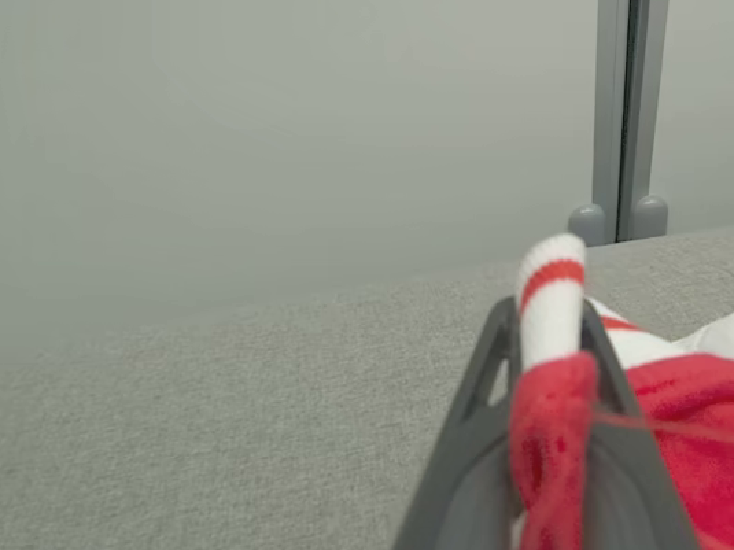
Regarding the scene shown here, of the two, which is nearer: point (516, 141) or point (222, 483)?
point (222, 483)

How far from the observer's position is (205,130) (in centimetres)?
61.9

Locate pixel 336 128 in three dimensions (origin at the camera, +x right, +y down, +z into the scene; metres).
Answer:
(-0.024, -0.128, 0.616)

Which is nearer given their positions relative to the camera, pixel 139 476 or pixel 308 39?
pixel 139 476

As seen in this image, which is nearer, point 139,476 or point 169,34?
point 139,476

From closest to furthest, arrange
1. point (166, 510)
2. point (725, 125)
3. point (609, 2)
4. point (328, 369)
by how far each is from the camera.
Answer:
point (166, 510), point (328, 369), point (609, 2), point (725, 125)

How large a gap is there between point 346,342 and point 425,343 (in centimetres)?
4.0

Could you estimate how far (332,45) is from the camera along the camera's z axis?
0.58 m

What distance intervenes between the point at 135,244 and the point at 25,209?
0.09 metres

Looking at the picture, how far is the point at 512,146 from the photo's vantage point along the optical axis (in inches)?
24.58

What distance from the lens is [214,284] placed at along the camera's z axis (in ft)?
2.29

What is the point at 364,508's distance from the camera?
0.25 metres

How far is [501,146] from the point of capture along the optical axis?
0.62 metres

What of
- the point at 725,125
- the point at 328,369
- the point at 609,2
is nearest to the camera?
the point at 328,369

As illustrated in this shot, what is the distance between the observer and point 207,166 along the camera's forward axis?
0.64 metres

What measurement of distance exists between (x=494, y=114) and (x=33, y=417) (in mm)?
426

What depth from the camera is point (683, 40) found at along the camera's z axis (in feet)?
1.87

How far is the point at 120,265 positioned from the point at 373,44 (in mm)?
307

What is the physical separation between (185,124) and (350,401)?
1.274 feet

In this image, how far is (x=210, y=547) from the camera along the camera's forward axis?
24.8 centimetres

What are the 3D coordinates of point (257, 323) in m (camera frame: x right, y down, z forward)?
(-0.054, 0.025, 0.376)

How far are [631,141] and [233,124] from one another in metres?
0.36

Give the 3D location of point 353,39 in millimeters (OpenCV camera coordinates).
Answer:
(-10, -194, 576)
